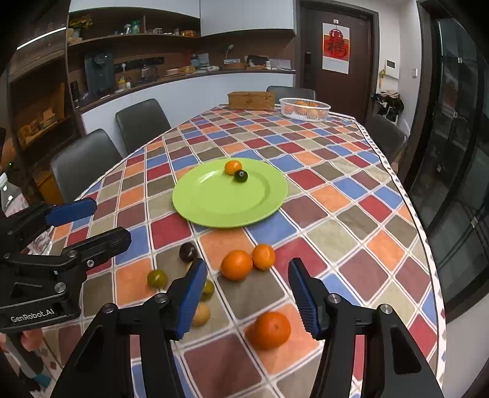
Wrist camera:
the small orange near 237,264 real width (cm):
3.4
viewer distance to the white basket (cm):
74.6
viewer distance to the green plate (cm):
35.2
